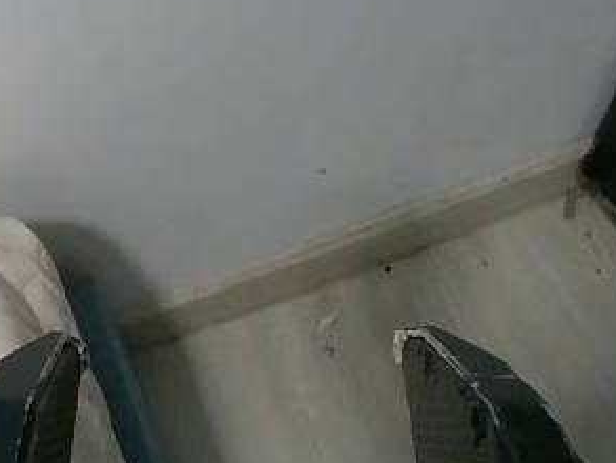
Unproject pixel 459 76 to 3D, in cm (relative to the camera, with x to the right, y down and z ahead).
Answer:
(11.2, -11.6, 67.8)

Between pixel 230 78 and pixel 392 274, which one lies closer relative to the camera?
pixel 230 78

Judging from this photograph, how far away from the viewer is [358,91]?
0.64 metres

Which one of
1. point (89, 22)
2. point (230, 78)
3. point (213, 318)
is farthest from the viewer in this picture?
point (213, 318)

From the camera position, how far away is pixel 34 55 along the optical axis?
477 millimetres

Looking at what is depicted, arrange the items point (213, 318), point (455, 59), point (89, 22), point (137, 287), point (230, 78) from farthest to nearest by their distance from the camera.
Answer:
point (213, 318) → point (137, 287) → point (455, 59) → point (230, 78) → point (89, 22)

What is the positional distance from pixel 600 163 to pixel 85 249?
0.48 m

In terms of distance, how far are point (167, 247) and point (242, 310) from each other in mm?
160

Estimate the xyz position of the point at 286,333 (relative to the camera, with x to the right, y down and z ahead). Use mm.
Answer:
(-21, 100, 854)

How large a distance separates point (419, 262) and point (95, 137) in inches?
16.85

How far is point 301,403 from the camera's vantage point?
2.695 ft

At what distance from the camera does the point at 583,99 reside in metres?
0.80

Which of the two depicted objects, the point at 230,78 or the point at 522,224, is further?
the point at 522,224

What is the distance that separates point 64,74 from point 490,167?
0.46m

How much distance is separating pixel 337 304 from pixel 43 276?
416 mm

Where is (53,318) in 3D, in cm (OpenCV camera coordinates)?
(-14.9, 5.1, 49.4)

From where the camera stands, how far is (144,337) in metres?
0.82

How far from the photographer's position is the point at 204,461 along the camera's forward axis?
793mm

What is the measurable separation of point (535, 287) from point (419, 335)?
0.79 meters

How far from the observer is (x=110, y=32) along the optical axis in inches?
19.16

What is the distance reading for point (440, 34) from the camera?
620 millimetres

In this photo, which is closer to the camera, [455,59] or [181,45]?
[181,45]

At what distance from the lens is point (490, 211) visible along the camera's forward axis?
0.89 meters
